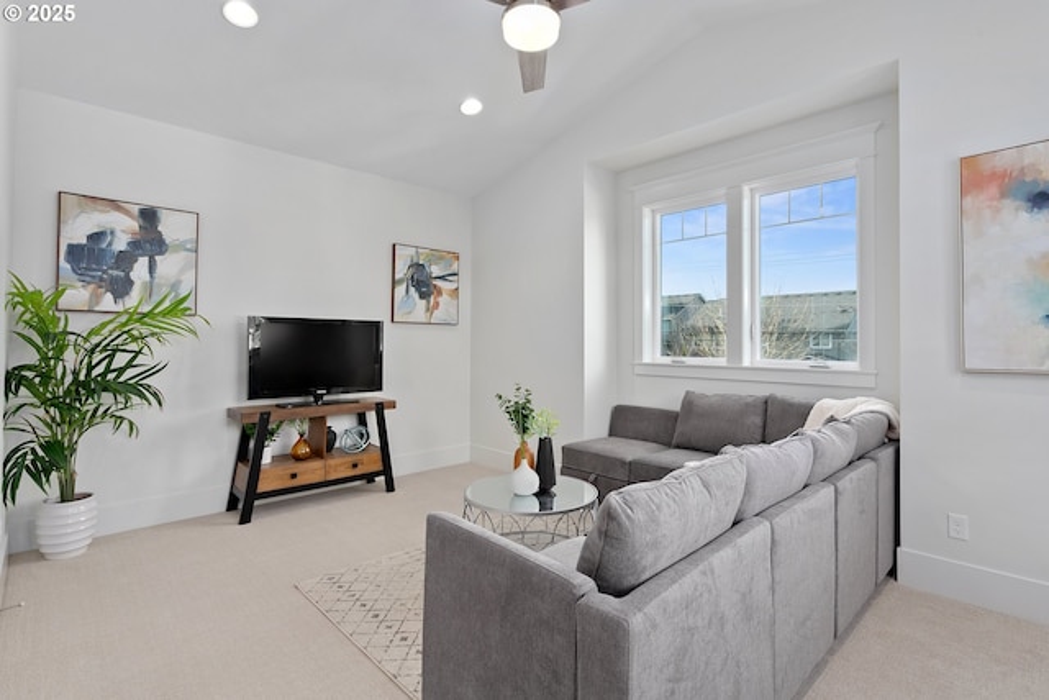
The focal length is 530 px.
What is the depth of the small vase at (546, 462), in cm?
288.7
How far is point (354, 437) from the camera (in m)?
4.340
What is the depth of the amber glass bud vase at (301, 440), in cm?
407.8
